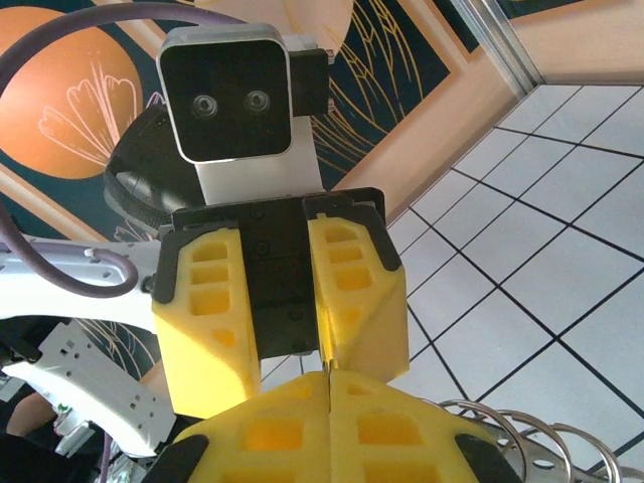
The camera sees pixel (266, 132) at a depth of 15.2 cm.
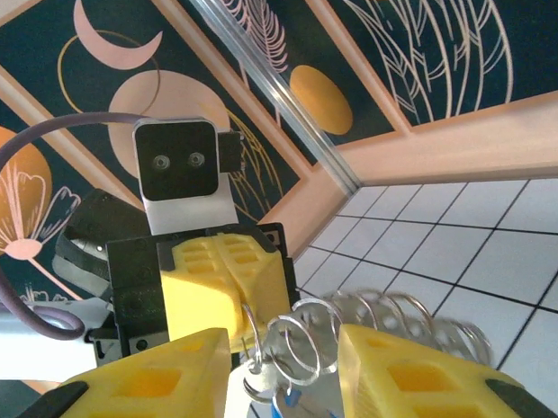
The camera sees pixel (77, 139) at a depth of 69.2 cm.
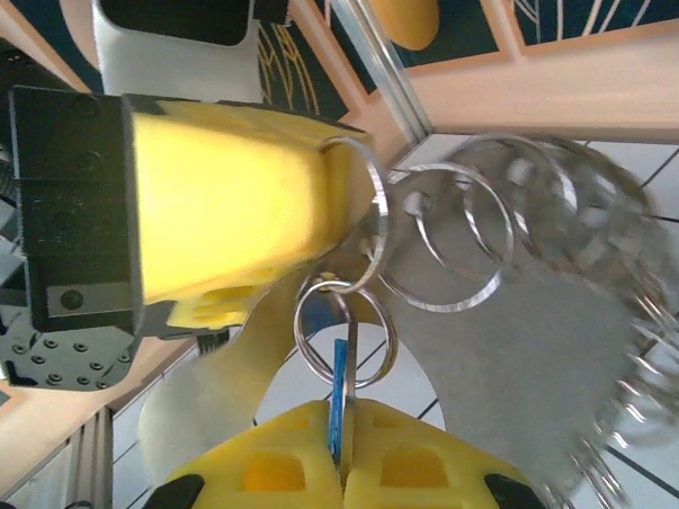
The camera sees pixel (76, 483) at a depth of 58.9 cm.
